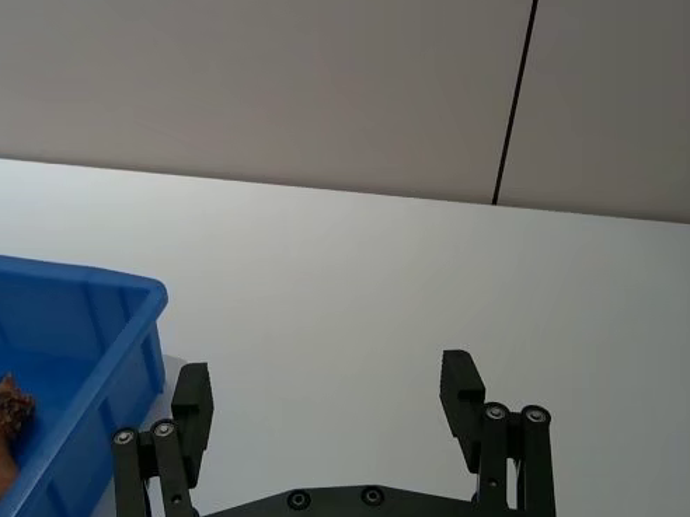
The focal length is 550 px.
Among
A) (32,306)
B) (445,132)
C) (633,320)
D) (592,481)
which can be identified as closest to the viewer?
(592,481)

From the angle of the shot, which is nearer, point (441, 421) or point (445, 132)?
point (441, 421)

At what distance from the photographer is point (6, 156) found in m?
0.60

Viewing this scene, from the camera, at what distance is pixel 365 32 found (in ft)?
1.55

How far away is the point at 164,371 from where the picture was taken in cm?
35.1

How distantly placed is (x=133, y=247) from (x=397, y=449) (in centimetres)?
28.3

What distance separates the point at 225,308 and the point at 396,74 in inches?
10.12

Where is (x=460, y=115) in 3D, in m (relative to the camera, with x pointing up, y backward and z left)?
(0.131, -0.506, -0.105)

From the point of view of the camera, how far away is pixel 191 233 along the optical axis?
1.600ft

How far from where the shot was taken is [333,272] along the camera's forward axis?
0.45 metres

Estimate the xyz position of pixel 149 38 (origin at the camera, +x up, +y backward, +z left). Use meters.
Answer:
(0.208, -0.499, 0.184)

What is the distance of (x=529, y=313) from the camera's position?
417mm

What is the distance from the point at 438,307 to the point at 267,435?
0.16 metres

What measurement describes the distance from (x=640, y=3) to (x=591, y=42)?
0.04 meters

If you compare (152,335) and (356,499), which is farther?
(152,335)

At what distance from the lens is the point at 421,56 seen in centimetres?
47.9

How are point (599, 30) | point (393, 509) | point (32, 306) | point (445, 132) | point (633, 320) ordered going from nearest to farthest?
point (393, 509) → point (32, 306) → point (633, 320) → point (599, 30) → point (445, 132)

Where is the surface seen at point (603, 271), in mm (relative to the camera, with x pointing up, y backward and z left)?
(-10, -462, -210)

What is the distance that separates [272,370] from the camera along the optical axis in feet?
1.19

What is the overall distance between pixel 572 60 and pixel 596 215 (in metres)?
0.16

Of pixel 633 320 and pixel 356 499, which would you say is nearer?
pixel 356 499

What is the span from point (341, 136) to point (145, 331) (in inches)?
12.04

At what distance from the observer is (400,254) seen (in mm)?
473
